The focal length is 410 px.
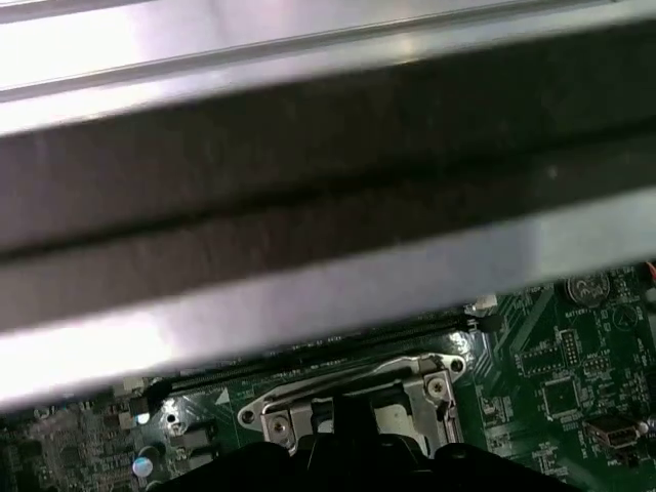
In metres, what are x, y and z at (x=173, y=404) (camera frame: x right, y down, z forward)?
(-0.066, 0.065, 0.172)

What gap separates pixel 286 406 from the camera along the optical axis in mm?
171

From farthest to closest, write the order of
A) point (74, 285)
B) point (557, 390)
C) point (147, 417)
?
point (557, 390) → point (147, 417) → point (74, 285)

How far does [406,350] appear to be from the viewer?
0.18 metres

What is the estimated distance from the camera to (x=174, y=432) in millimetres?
171

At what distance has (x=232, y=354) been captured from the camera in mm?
30

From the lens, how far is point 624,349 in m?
0.19

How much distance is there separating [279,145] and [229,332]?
0.01 metres

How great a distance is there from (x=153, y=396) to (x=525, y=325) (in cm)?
16.4

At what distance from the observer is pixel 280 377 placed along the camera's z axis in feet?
0.57

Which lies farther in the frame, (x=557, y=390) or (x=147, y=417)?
(x=557, y=390)

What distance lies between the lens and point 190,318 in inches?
1.14

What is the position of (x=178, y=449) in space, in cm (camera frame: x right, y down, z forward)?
(-6.3, 8.4, 17.0)

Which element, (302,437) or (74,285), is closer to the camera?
(74,285)

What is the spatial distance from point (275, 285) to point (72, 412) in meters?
0.19

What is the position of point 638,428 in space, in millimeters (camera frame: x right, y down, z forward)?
(134, 77, 174)

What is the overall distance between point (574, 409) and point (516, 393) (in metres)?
0.03

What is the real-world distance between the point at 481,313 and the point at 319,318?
15.6cm

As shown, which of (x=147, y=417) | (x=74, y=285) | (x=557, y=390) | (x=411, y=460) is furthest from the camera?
(x=557, y=390)

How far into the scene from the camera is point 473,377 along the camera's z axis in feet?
0.60

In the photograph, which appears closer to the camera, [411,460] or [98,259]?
[98,259]

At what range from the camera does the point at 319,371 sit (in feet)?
0.57
